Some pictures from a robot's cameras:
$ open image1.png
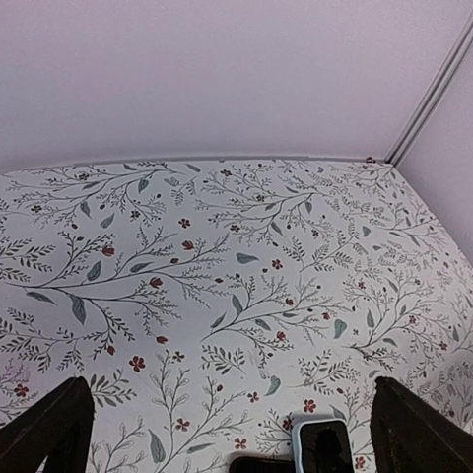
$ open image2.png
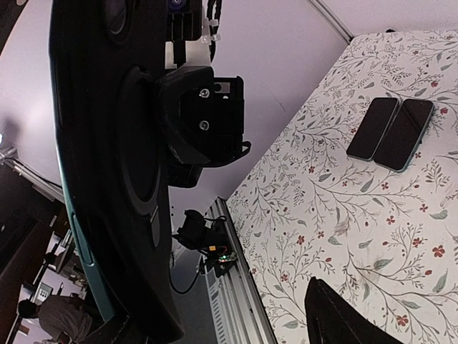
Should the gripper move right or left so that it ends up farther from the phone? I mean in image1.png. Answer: left
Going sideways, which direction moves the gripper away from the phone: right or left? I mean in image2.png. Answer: left
